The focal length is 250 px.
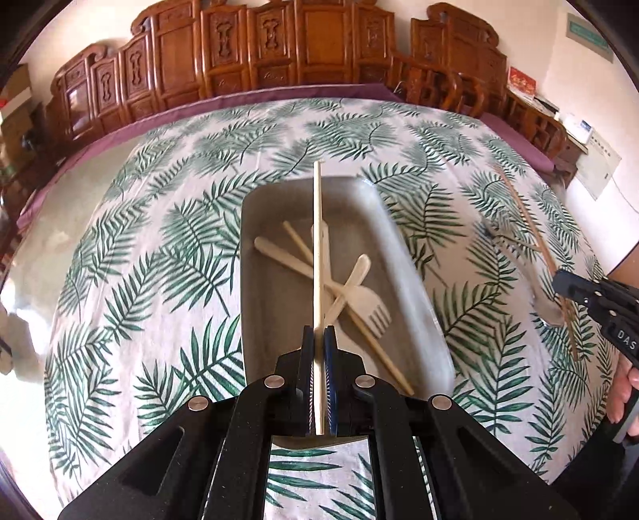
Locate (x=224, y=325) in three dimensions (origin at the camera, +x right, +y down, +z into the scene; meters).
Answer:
(-0.080, 0.045, 0.195)

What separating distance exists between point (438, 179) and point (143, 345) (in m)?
0.424

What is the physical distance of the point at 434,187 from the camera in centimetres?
30.6

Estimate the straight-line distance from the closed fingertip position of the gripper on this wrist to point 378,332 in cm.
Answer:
7.6

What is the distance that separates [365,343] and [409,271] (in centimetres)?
6.6

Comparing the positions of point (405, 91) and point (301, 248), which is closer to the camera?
point (301, 248)

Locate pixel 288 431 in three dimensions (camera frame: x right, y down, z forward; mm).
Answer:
(-10, 50, 66)

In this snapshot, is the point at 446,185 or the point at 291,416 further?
the point at 446,185

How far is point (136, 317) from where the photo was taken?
0.192 meters

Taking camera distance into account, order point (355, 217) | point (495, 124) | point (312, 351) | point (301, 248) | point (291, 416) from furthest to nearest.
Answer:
point (495, 124)
point (355, 217)
point (301, 248)
point (312, 351)
point (291, 416)

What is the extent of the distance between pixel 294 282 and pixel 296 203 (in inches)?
3.05

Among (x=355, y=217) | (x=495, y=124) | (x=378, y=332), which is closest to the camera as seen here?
(x=378, y=332)

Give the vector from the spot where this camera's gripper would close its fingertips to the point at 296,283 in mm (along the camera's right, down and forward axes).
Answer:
(-20, -25, 86)

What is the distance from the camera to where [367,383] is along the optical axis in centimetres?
7.8

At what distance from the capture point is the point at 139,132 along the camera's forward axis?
712mm

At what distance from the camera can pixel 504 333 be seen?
7.57 inches

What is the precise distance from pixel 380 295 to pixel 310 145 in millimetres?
271

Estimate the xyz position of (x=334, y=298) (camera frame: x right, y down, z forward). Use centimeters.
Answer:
(1.2, 2.1, 19.8)

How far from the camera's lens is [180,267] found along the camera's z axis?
0.740 ft

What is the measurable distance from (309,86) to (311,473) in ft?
4.017

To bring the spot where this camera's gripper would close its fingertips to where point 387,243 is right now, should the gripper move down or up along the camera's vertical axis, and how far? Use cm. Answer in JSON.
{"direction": "up", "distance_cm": 5.9}

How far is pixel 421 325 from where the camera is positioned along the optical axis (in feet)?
0.537

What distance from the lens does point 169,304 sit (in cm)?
20.3

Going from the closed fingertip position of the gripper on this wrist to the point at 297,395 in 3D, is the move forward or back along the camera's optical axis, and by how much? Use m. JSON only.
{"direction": "back", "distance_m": 0.054}

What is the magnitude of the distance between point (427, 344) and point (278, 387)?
122mm

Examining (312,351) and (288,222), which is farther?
(288,222)

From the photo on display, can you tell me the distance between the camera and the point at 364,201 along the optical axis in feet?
0.755
